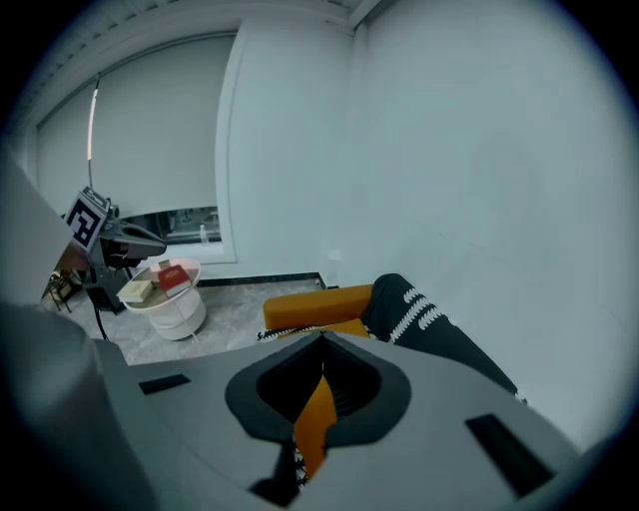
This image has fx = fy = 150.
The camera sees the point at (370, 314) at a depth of 30 in.
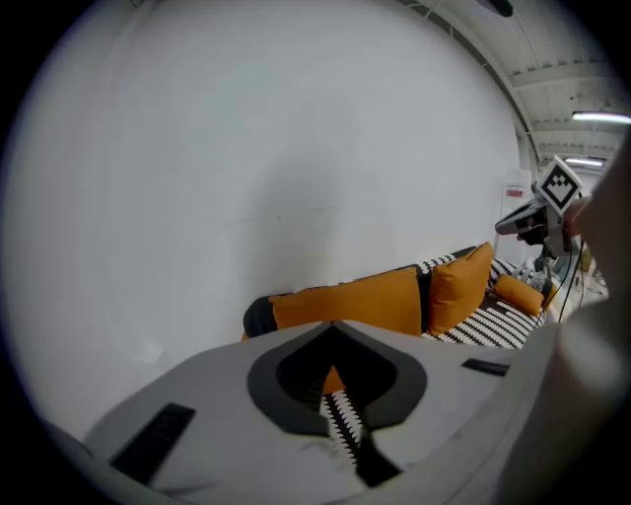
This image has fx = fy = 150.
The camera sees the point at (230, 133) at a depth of 13 in.
